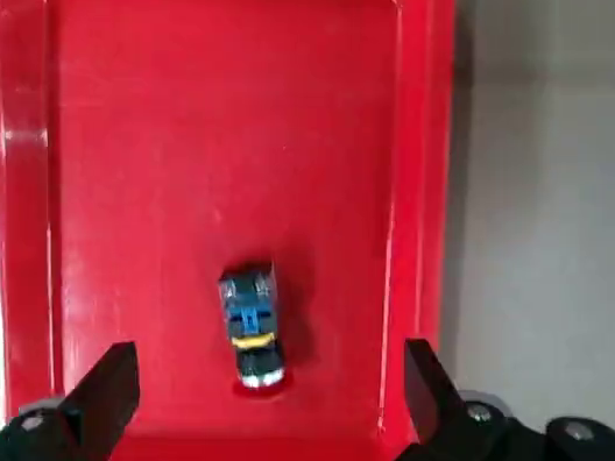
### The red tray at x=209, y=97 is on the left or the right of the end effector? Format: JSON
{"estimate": "left"}

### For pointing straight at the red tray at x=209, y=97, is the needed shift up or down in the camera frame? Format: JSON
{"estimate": "up"}

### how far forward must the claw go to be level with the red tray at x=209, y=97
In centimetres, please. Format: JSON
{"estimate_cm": 13.4}

